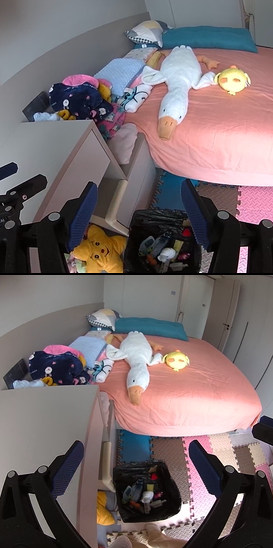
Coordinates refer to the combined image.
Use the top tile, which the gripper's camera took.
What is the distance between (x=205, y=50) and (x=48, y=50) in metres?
1.406

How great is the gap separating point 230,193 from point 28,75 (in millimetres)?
1333

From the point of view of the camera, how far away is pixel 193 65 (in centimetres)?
90.7

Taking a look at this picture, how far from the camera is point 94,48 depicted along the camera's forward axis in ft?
3.640

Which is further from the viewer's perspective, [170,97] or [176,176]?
[176,176]

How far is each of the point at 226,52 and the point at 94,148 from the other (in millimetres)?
1559

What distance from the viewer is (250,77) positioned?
0.879m

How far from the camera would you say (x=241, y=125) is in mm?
643

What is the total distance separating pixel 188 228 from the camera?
756 mm

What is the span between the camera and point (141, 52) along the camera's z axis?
1414mm

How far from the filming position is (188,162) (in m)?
0.843

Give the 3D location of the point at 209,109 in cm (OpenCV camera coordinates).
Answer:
(36.7, -13.8, 76.0)

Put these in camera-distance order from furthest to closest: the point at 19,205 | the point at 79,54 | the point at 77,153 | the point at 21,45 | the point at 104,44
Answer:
the point at 104,44, the point at 79,54, the point at 21,45, the point at 77,153, the point at 19,205

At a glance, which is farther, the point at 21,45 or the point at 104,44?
the point at 104,44

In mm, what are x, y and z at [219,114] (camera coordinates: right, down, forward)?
(410, -114, 723)

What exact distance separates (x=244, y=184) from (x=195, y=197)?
98.2 centimetres

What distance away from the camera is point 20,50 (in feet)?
1.903
